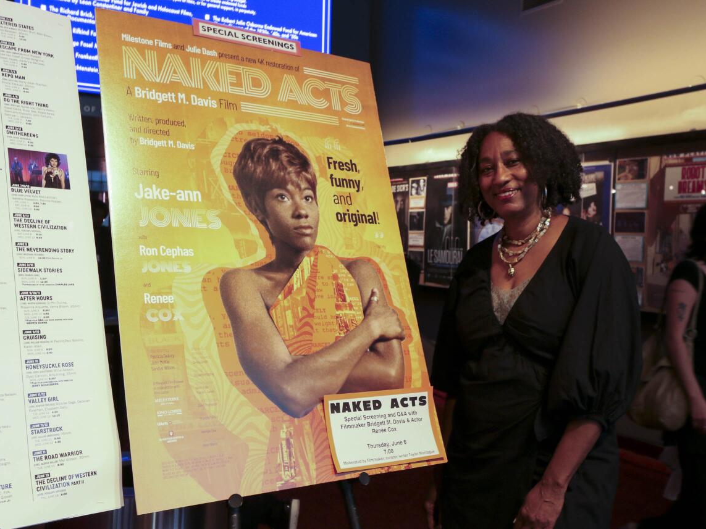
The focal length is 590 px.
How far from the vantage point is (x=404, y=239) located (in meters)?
5.73

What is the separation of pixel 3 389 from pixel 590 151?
3.97 metres

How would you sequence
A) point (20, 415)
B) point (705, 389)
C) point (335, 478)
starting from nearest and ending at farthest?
point (20, 415), point (335, 478), point (705, 389)

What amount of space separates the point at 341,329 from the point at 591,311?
1.88 feet

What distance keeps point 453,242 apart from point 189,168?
13.5ft

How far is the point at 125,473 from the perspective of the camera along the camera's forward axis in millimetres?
1934

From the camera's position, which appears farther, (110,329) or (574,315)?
(110,329)

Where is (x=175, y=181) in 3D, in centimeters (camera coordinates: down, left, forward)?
(-17, 36, 120)

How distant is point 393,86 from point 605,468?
5.20m

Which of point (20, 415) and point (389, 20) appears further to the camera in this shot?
point (389, 20)

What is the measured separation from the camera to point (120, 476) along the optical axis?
3.58ft

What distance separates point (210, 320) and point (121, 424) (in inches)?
52.9

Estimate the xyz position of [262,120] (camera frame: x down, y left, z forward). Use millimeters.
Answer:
(-326, 205, 1349)

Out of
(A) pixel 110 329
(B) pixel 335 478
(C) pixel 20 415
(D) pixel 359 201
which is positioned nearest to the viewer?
(C) pixel 20 415

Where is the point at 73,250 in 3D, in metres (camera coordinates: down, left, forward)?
(-0.03, 0.52, 1.12)

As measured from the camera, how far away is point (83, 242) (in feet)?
3.71

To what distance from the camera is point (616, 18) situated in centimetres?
407

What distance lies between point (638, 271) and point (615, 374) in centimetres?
292

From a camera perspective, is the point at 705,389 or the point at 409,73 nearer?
the point at 705,389

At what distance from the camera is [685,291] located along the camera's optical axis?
254 cm

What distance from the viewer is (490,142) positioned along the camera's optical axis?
5.16 feet

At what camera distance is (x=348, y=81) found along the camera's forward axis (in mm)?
1504

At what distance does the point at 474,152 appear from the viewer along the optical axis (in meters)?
1.66
